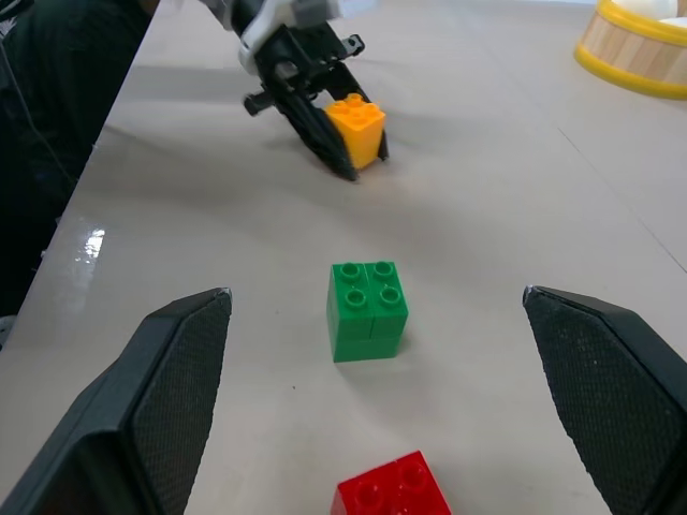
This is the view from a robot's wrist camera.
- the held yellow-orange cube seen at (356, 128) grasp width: 32 mm
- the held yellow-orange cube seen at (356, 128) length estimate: 45 mm
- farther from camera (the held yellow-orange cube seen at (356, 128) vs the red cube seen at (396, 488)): The held yellow-orange cube
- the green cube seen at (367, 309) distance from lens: 172 mm
